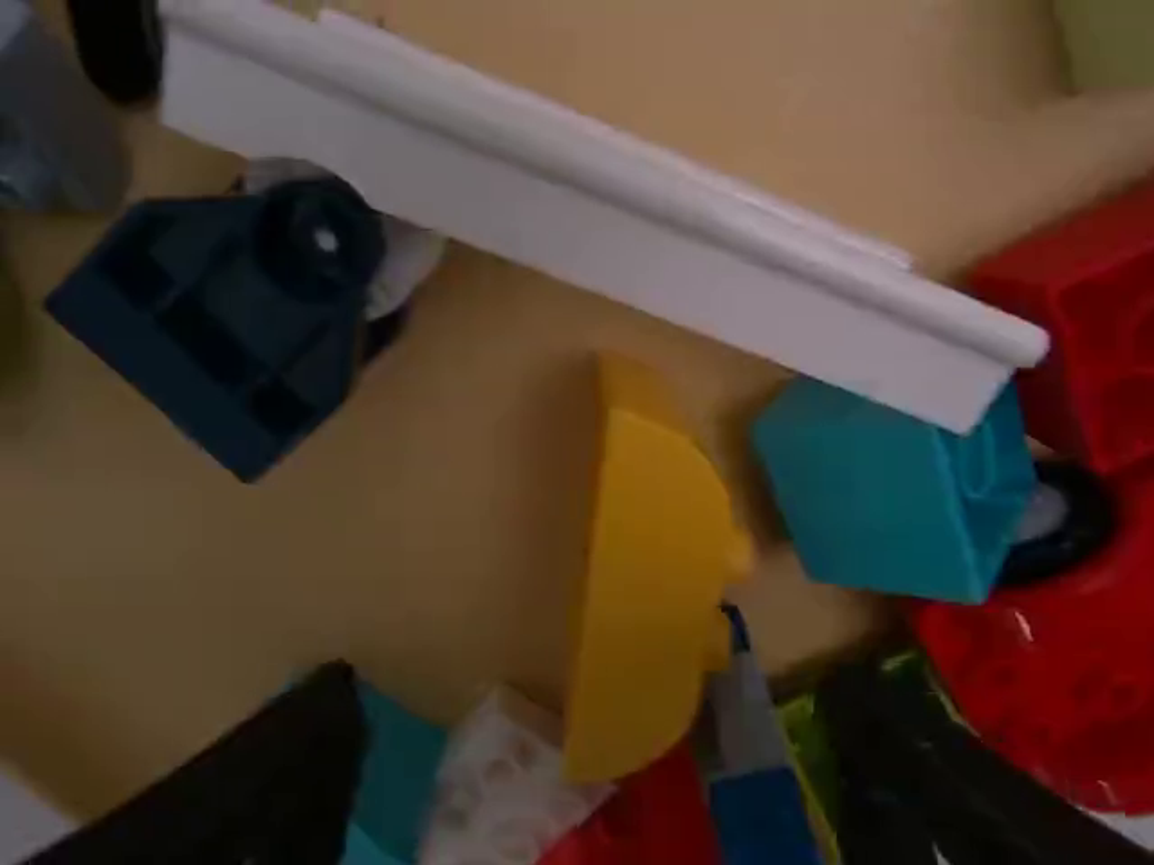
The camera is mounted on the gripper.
Project the centers of the teal block seen at (x=875, y=483) and the curved yellow block seen at (x=648, y=584) onto the image's horizontal axis. Which end of the resulting interval, right or left, comes from the teal block seen at (x=875, y=483)? Return JSON.
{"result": "right"}
Hooking the teal block seen at (x=875, y=483) and towing it rightward across the picture would take it which way, toward the centre or away from the centre? Return JSON.
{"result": "away from the centre"}
